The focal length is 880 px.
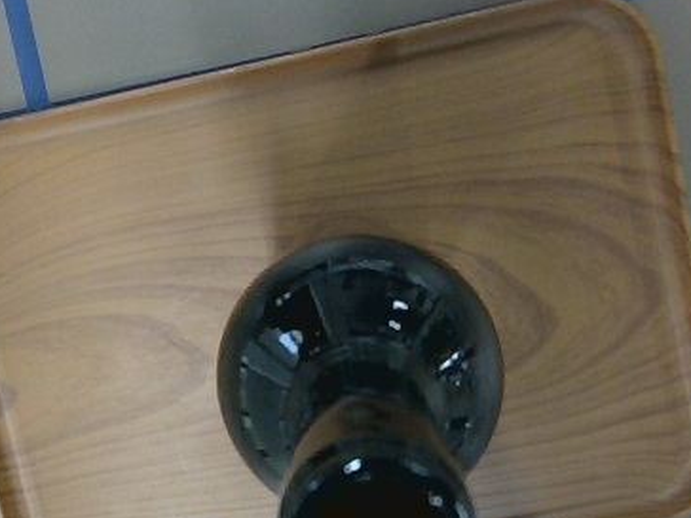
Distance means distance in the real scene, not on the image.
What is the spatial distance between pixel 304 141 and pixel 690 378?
0.190 meters

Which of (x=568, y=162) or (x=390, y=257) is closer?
(x=390, y=257)

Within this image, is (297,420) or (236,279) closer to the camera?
(297,420)

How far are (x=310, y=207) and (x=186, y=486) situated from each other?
134 mm

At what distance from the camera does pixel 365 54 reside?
0.361 metres

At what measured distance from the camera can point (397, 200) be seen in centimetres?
36.8

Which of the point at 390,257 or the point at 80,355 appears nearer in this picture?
the point at 390,257

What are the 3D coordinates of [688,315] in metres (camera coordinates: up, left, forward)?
(-0.024, -0.143, 0.374)

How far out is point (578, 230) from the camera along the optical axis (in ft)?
1.213

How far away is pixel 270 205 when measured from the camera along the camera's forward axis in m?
0.369

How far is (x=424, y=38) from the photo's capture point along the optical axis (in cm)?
36.1

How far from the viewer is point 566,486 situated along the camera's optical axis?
381mm

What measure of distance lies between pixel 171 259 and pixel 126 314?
31 millimetres

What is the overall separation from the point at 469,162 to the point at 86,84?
0.540ft

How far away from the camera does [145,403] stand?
0.379 meters

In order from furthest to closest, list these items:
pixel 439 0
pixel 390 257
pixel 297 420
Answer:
1. pixel 439 0
2. pixel 390 257
3. pixel 297 420

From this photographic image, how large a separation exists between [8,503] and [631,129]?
31.0cm

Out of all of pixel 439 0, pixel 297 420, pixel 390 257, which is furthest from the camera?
pixel 439 0

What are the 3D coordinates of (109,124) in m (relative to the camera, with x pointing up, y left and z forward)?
(0.057, 0.100, 0.366)

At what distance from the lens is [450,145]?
1.201ft

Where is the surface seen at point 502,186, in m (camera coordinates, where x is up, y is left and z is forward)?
(0.030, -0.065, 0.368)

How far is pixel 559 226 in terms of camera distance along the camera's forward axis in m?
0.370

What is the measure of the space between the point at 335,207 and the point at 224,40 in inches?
3.29
